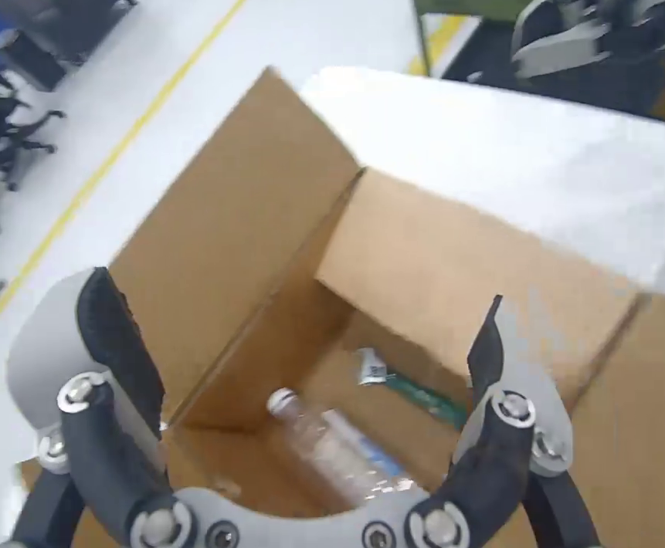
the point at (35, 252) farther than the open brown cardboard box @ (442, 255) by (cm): 163.1
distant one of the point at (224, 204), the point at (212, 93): point at (212, 93)
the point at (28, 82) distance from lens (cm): 283.2
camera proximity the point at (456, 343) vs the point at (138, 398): point at (138, 398)
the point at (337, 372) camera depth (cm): 44.3
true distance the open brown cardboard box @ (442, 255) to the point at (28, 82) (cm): 400.9
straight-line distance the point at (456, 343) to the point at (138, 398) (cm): 22.5
